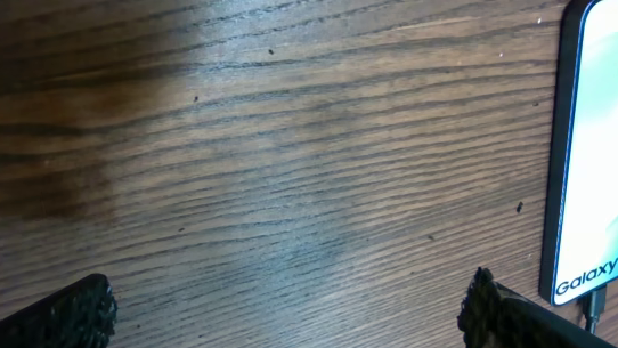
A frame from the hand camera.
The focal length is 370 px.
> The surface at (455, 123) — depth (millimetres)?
142 millimetres
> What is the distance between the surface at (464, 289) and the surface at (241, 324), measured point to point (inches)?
4.3 inches
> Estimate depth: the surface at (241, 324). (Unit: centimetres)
14.3 centimetres
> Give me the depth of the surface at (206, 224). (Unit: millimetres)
122 millimetres
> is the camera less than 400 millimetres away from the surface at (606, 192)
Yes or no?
yes
